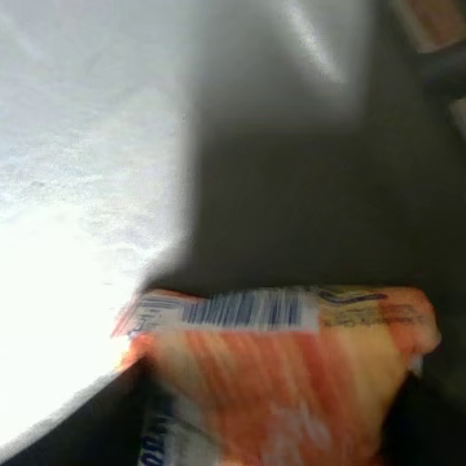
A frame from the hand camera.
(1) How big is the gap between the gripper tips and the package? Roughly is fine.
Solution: about 2cm
